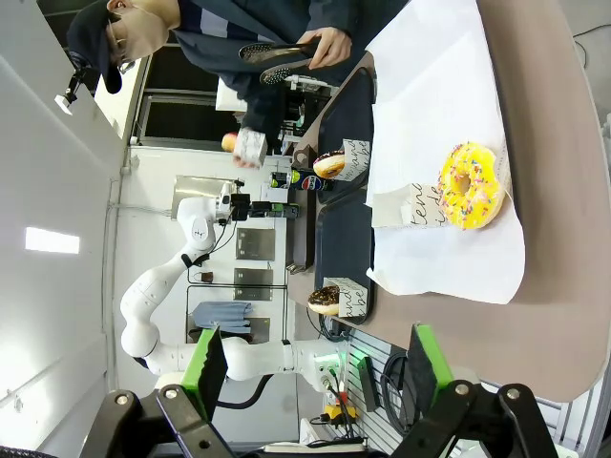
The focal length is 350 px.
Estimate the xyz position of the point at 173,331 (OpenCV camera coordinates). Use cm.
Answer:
(-146.2, 105.4, 351.7)

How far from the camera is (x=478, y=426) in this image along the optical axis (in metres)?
0.09

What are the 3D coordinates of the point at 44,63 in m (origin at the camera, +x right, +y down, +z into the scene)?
(-2.089, -1.376, 1.932)

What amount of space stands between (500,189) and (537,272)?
0.287 feet

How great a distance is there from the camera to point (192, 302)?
140.66 inches

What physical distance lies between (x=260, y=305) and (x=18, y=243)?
8.177 feet

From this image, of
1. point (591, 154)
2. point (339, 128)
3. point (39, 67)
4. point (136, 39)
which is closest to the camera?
point (591, 154)

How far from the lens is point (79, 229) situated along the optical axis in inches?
111.13

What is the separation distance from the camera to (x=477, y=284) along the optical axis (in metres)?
0.32

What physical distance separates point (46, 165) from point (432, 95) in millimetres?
2955

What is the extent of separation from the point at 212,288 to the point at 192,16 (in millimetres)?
3191

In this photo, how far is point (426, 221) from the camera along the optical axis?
407mm

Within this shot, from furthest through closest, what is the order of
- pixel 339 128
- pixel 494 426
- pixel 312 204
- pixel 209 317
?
pixel 209 317 > pixel 312 204 > pixel 339 128 > pixel 494 426

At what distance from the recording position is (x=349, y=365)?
1.04 m

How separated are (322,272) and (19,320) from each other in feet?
7.83

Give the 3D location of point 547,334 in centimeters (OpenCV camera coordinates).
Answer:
(22.3, 9.1, 25.6)

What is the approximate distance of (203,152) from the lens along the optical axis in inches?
155.23

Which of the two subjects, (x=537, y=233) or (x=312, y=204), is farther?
(x=312, y=204)

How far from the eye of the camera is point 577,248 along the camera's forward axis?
23.3 cm

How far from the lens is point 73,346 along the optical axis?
2567 mm

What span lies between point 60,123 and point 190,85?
197.5 cm

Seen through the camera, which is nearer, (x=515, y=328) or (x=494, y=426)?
(x=494, y=426)

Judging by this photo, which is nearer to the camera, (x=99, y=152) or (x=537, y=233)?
(x=537, y=233)
